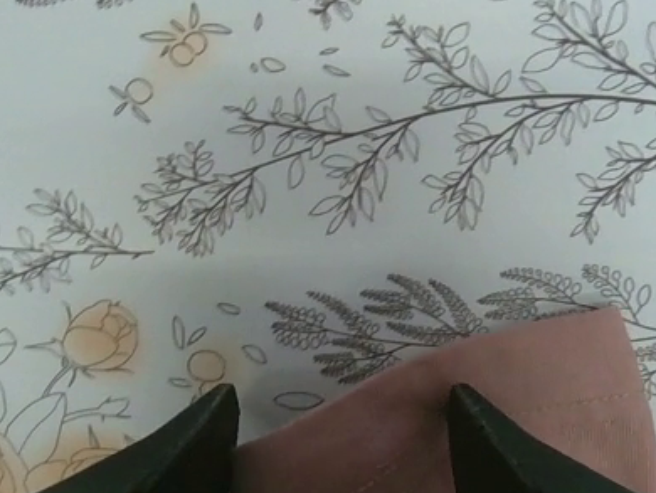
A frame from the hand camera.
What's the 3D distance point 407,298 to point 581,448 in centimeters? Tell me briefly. That's roughly 5.2 centimetres.
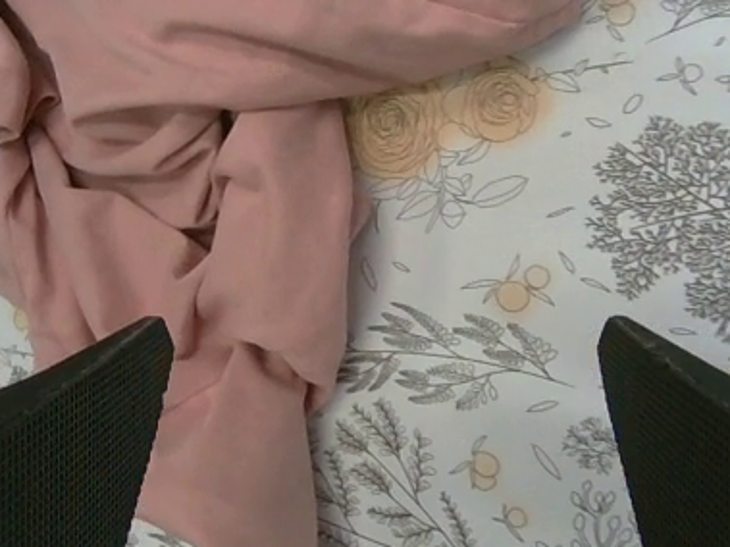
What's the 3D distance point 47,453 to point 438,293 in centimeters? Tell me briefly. That's roughly 18.6 centimetres.
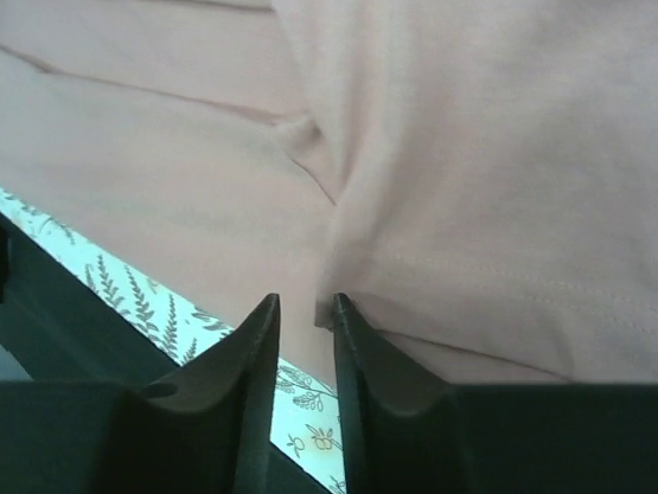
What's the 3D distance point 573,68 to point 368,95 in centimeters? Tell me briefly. That's roughly 6.1 centimetres.
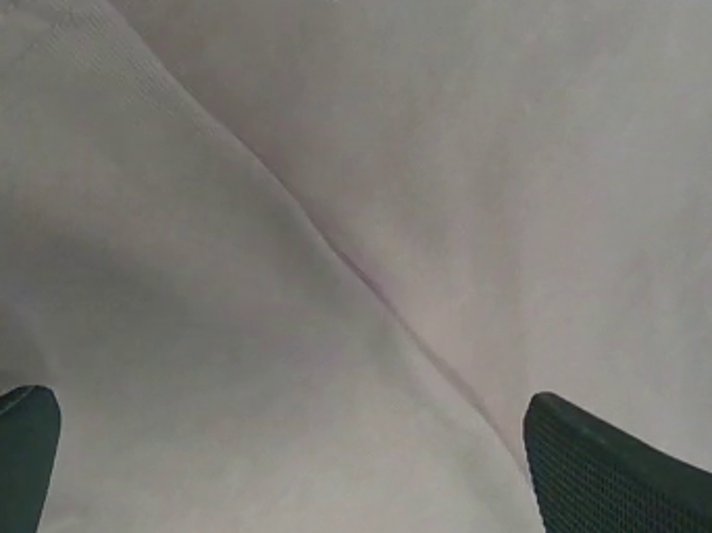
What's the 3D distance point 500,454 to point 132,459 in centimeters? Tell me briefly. That's roughly 10.0 centimetres.
